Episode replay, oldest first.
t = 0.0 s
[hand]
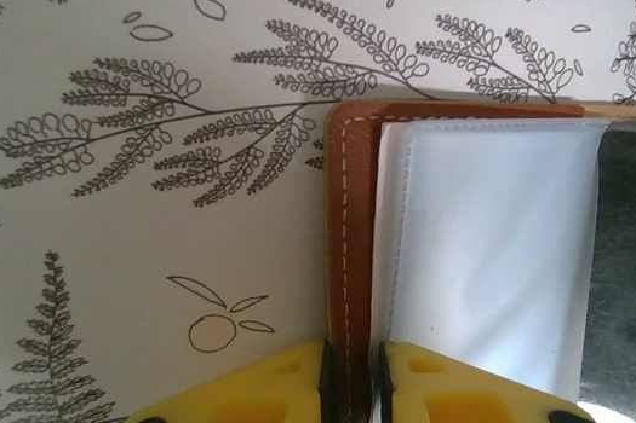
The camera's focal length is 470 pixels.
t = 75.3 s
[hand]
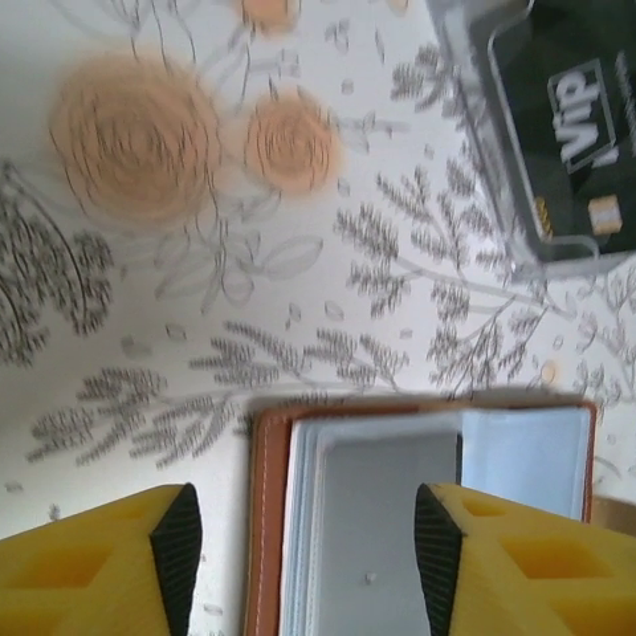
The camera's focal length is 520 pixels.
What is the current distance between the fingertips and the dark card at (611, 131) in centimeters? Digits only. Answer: 14.9
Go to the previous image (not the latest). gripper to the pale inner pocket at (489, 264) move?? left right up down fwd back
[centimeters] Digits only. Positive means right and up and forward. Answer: +2.8, +1.4, +1.4
